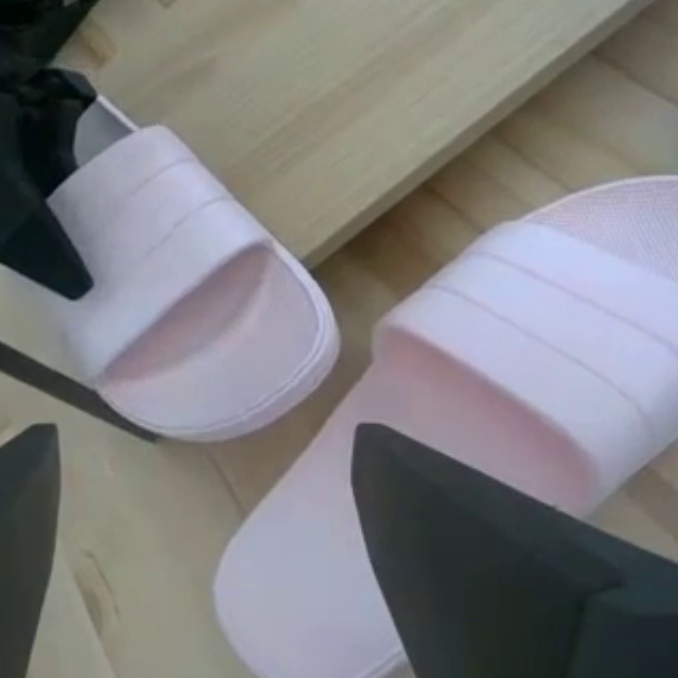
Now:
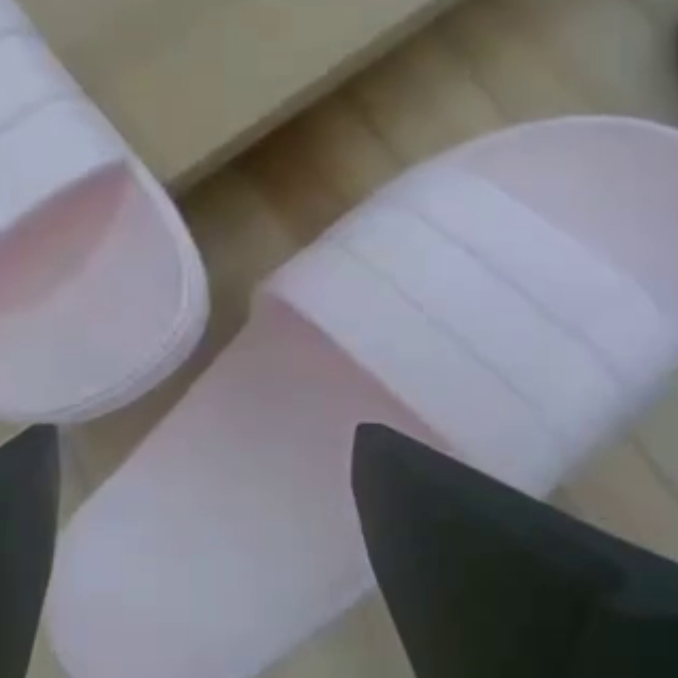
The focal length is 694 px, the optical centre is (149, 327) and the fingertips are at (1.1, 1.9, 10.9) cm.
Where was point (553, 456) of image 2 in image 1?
[639, 426]
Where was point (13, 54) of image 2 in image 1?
[185, 173]
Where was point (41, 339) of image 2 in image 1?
[213, 369]
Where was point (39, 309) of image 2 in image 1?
[211, 347]
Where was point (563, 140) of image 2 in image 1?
[619, 197]
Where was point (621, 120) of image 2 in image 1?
[667, 178]
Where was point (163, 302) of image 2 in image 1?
[302, 338]
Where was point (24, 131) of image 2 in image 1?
[194, 224]
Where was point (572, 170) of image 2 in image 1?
[626, 217]
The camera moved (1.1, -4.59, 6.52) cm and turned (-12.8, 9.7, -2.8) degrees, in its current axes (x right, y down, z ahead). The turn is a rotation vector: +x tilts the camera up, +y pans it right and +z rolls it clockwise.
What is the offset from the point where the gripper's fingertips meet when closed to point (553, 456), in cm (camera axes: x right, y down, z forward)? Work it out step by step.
Match in image 1: (639, 426)
Lens distortion: small
Corrected for the turn = (639, 426) rotated by (12.8, -9.7, 2.8) degrees = (476, 287)
Disparity in y = 287 − 456 = -169 px
Pixels from centre = 287 − 327 = -40 px
Depth = (focal length × move down − pixels from centre × move ahead) ÷ disparity = (694 × (-4.59) − (-40) × 6.52) ÷ (-169) = (-3185.46 − (-260.8)) ÷ (-169) = -2924.66 ÷ (-169) = 17.3 cm
Right of the camera ≈ 10.2 cm
Down from the camera ≈ 3.3 cm
Offset = (right, down, depth) − fingertips = (10.2, 3.3, 17.3) − (1.1, 1.9, 10.9) = (9.1, 1.4, 6.4) cm
Would the fingertips close on that exact spot? no
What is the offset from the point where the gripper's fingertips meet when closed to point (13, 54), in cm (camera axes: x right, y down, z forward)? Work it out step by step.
Match in image 1: (185, 173)
Lens distortion: small
Corrected for the turn = (185, 173) rotated by (12.8, -9.7, 2.8) degrees = (77, -4)
Disparity in x = 77 − 13 = 64 px
Pixels from centre = 77 − 149 = -72 px
Depth = (focal length × move right − pixels from centre × move ahead) ÷ disparity = (694 × 1.1 − (-72) × 6.52) ÷ 64 = (763.4 − (-469.44)) ÷ 64 = 1232.84 ÷ 64 = 19.3 cm
Right of the camera = (x − centre x) × depth ÷ focal length = (13 − 149) × 19.3 ÷ 694 = -3.8 cm
Down from the camera = (y − centre y) × depth ÷ focal length = (54 − 327) × 19.3 ÷ 694 = -7.6 cm
Offset = (right, down, depth) − fingertips = (-3.8, -7.6, 19.3) − (1.1, 1.9, 10.9) = (-4.9, -9.5, 8.4) cm
Would the fingertips close on that exact spot? no
